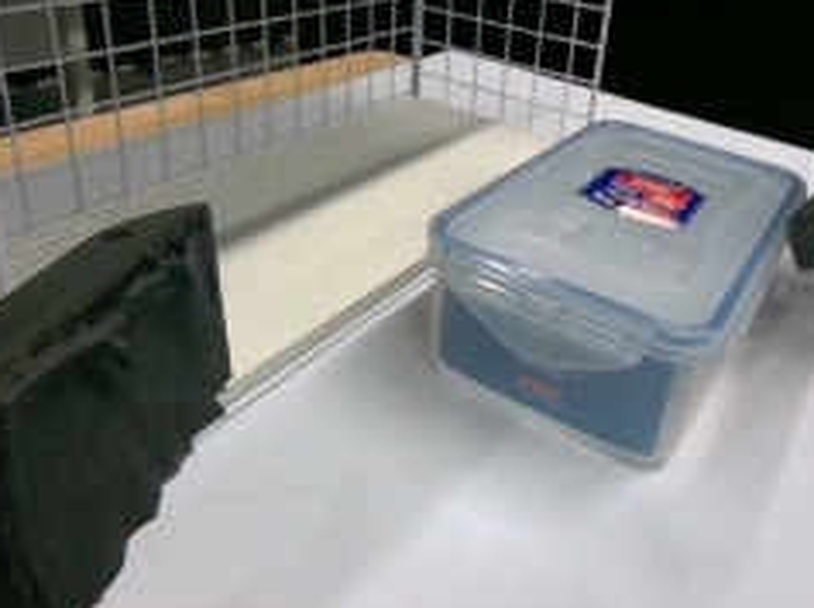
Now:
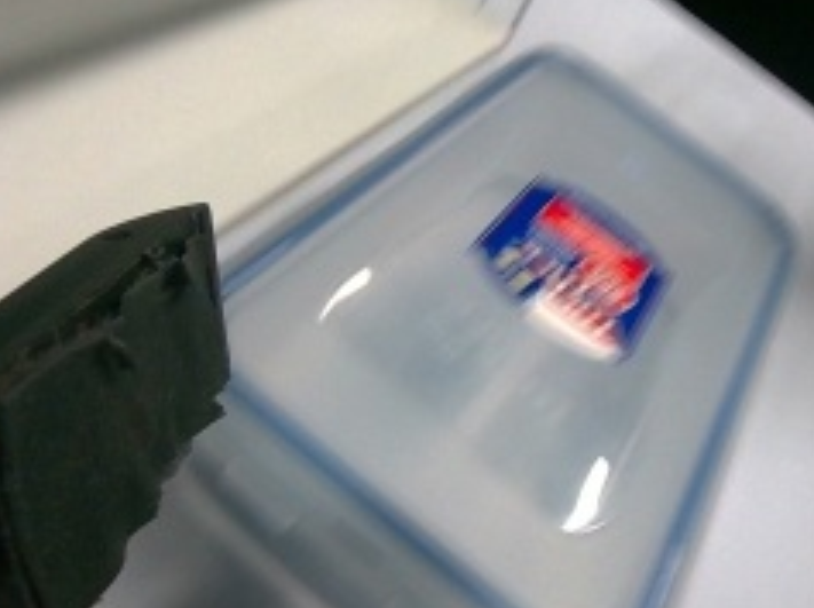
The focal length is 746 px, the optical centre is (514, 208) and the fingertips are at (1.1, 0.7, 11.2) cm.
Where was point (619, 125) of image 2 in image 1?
[658, 145]
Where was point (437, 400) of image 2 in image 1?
[575, 243]
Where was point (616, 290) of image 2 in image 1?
[670, 202]
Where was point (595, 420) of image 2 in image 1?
[671, 247]
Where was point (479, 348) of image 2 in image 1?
[592, 226]
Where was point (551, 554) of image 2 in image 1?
[658, 293]
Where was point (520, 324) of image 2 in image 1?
[614, 217]
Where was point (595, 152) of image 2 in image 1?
[642, 155]
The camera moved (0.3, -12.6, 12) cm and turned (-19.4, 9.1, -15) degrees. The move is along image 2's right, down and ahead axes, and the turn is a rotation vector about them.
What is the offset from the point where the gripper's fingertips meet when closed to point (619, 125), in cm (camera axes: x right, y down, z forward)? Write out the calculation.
Match in image 1: (658, 145)
Lens distortion: small
Without the rotation = (658, 145) rotated by (19.4, -9.1, 15) degrees = (591, -93)
Shift in y = -93 − 125 = -218 px
Pixels from centre = -93 − 208 = -301 px
Depth = (focal length × move down − pixels from centre × move ahead) / shift = (746 × (-12.6) − (-301) × 12) / (-218) = (-9399.6 − (-3612)) / (-218) = -5787.6 / (-218) = 26.5 cm
Right of the camera = (x − centre x) × depth / focal length = (619 − 514) × 26.5 / 746 = 3.7 cm
Down from the camera = (y − centre y) × depth / focal length = (125 − 208) × 26.5 / 746 = -2.9 cm
From the fingertips = (right, down, depth) − fingertips = (3.7, -2.9, 26.5) − (1.1, 0.7, 11.2) = (2.6, -3.6, 15.3) cm
Between the fingers? no
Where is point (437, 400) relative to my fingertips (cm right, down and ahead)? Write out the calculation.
Match in image 1: (575, 243)
Lens distortion: small
Without the rotation = (575, 243) rotated by (19.4, -9.1, 15) degrees = (479, -14)
Shift in y = -14 − 400 = -414 px
Pixels from centre = -14 − 208 = -222 px
Depth = (focal length × move down − pixels from centre × move ahead) / shift = (746 × (-12.6) − (-222) × 12) / (-414) = (-9399.6 − (-2664)) / (-414) = -6735.6 / (-414) = 16.3 cm
Right of the camera = (x − centre x) × depth / focal length = (437 − 514) × 16.3 / 746 = -1.7 cm
Down from the camera = (y − centre y) × depth / focal length = (400 − 208) × 16.3 / 746 = 4.2 cm
From the fingertips = (right, down, depth) − fingertips = (-1.7, 4.2, 16.3) − (1.1, 0.7, 11.2) = (-2.8, 3.5, 5.1) cm
Between the fingers? no
